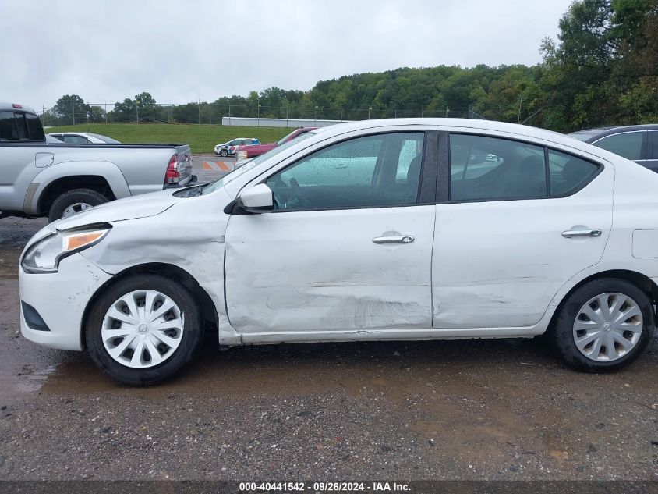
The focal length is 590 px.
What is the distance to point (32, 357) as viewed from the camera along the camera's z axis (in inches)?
170

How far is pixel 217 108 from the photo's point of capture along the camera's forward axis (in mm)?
58461

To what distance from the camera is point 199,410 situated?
11.5 ft

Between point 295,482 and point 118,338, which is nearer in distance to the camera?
point 295,482

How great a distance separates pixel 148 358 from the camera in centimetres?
378

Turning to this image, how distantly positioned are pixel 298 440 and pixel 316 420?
237 millimetres

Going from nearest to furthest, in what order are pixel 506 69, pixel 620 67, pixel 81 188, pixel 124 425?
pixel 124 425 < pixel 81 188 < pixel 620 67 < pixel 506 69

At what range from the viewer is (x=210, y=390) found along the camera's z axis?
378 cm

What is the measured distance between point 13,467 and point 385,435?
1.91 metres

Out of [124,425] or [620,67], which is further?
[620,67]

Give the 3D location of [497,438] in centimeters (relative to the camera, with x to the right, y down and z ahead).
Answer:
(92, 105, 323)

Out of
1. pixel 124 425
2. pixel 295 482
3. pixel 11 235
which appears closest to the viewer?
pixel 295 482

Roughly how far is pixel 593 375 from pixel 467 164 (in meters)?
1.69

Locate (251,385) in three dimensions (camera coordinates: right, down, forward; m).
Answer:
(-0.51, 0.91, 3.87)

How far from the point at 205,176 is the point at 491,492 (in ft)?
54.5

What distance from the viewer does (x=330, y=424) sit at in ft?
11.0

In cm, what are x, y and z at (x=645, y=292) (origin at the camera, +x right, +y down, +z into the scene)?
(218, 31, 407)

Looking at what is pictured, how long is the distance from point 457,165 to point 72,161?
5.57 meters

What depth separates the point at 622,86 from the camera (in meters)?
28.7

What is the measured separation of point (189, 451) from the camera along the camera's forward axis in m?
3.08

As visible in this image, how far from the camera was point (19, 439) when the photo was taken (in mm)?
3194

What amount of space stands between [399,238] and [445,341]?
52.5 inches
